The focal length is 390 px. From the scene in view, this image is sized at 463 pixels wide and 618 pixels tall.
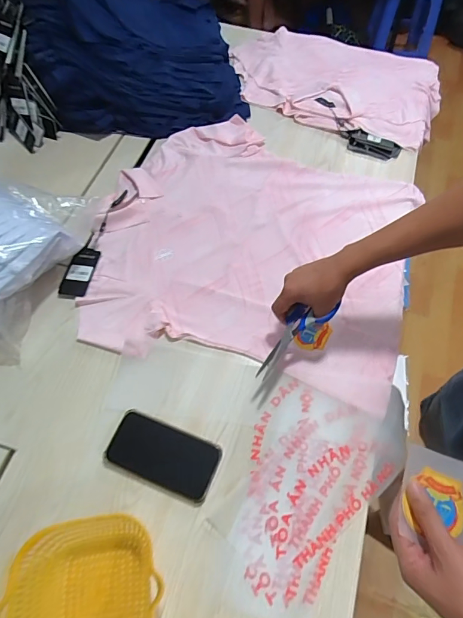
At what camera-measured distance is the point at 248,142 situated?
0.853 meters

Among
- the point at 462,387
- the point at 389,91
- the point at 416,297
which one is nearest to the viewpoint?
the point at 462,387

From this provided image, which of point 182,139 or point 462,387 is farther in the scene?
point 182,139

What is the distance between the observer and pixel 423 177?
66.47 inches

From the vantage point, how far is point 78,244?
71.9cm

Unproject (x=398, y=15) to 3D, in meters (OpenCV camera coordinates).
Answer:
(0.807, -1.418, 1.673)

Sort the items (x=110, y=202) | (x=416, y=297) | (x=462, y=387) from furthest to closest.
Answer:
(x=416, y=297) → (x=110, y=202) → (x=462, y=387)

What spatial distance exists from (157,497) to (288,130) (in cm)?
78.2

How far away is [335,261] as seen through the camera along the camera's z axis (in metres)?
0.545

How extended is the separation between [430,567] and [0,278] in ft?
2.175

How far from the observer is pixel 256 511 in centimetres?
58.3

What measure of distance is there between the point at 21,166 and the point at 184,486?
2.484 feet

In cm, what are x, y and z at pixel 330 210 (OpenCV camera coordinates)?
(20.9, -20.7, 77.1)

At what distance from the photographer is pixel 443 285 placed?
4.712 ft

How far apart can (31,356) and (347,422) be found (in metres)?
0.535

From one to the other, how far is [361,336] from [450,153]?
5.010 ft

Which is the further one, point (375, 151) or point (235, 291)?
point (375, 151)

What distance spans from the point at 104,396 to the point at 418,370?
1.135 m

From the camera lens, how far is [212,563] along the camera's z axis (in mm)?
562

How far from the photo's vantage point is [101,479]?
62.1 centimetres

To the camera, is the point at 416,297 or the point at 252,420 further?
the point at 416,297

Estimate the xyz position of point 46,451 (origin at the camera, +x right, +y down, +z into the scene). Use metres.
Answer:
(-0.269, 0.206, 0.641)

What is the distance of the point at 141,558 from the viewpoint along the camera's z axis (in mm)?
575
